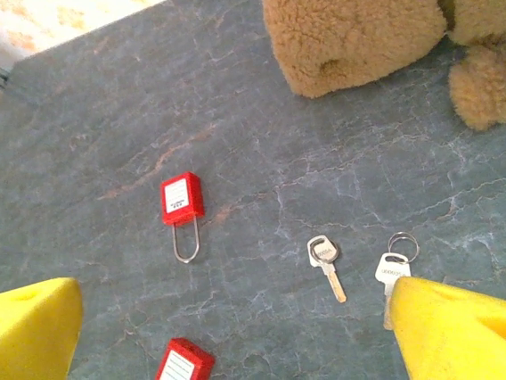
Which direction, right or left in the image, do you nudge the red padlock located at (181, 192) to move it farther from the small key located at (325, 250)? Left.
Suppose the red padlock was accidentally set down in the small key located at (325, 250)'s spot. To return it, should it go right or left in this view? Left.
